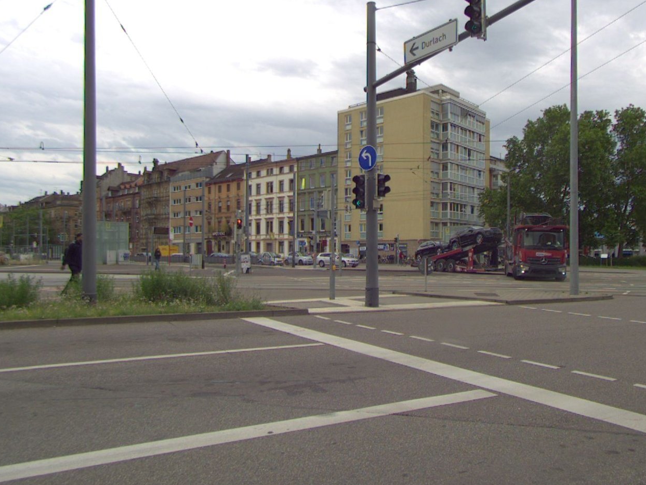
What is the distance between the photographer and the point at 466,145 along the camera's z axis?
78738 mm

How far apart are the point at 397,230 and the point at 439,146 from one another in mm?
13118

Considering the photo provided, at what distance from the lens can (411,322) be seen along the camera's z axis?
32.1ft

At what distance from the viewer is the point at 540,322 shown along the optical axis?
393 inches

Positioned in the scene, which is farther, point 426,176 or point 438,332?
point 426,176

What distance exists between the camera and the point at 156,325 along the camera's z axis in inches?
345

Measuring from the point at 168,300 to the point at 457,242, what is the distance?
32.5 metres

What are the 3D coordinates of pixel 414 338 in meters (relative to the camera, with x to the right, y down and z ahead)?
(1.45, 1.45, 8.03)

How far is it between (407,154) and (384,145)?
13.9 feet

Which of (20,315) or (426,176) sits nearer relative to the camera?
(20,315)

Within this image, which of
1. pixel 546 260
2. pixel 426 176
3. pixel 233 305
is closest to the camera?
pixel 233 305

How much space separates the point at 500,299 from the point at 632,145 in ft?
196

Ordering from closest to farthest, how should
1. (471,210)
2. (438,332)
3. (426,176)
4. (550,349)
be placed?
(550,349), (438,332), (426,176), (471,210)

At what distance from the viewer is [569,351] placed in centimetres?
726

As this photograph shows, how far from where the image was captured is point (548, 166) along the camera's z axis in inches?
2467

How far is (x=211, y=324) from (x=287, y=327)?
134 cm

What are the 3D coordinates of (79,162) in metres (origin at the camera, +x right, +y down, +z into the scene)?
(-5.14, -1.62, 10.83)

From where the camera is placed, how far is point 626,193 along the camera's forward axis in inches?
2805

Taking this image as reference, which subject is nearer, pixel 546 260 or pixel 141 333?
pixel 141 333

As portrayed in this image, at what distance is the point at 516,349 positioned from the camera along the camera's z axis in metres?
7.48

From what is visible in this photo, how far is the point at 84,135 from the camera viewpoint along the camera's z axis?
10825 mm

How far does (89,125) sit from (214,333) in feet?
18.8

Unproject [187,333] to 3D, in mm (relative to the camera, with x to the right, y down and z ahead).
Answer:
(-2114, 1375, 7979)
